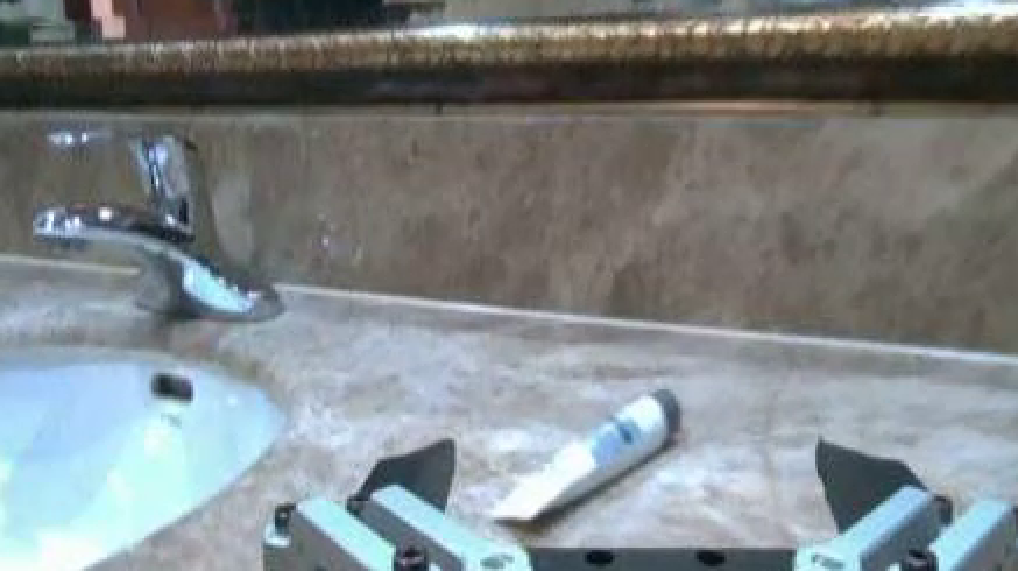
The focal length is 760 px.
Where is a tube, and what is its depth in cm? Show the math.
Position in the image: (597, 455)
Edges: (502, 522), (678, 404)
Size in the image = sqrt((678 - 502)^2 + (522 - 404)^2) = 212 px
Physical size: about 11.3 cm
Distance from the camera = focal length * physical size / size in the image = 760 * 11.3 / 212 = 40.5 cm
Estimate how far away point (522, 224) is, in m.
0.624
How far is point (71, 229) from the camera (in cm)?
56.1
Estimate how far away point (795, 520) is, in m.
0.354
